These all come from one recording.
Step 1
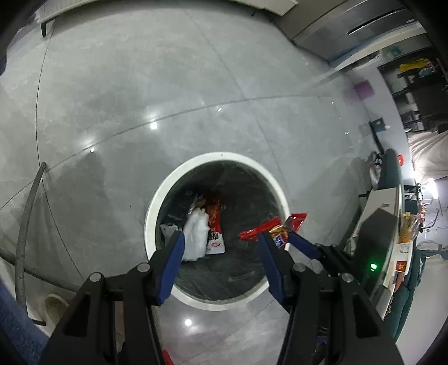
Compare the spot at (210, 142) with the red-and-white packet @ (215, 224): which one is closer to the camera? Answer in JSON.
{"estimate": "red-and-white packet @ (215, 224)"}
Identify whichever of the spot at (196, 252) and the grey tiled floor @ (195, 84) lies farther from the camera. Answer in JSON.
{"estimate": "grey tiled floor @ (195, 84)"}
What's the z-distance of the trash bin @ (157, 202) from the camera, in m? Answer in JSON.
{"estimate_m": 0.206}
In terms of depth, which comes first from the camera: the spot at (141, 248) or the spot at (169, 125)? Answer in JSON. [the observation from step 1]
{"estimate": "spot at (141, 248)"}
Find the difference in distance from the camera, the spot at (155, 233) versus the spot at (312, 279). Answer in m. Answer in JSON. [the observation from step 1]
{"estimate_m": 0.145}
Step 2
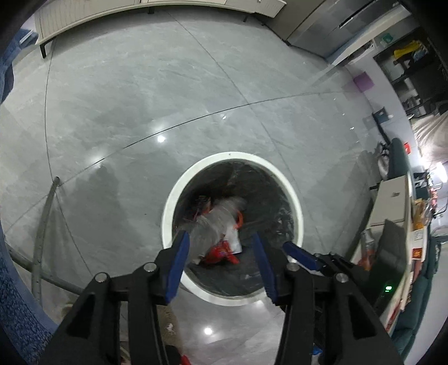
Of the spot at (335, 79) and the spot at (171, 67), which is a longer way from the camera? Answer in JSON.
{"estimate": "spot at (335, 79)"}
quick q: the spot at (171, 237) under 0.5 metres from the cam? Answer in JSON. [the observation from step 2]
{"estimate": true}
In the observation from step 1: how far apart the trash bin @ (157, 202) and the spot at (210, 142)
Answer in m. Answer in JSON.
{"estimate_m": 0.391}
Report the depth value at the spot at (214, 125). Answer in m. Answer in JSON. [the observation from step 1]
{"estimate_m": 0.569}
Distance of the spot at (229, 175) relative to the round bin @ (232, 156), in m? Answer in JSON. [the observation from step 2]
{"estimate_m": 0.056}
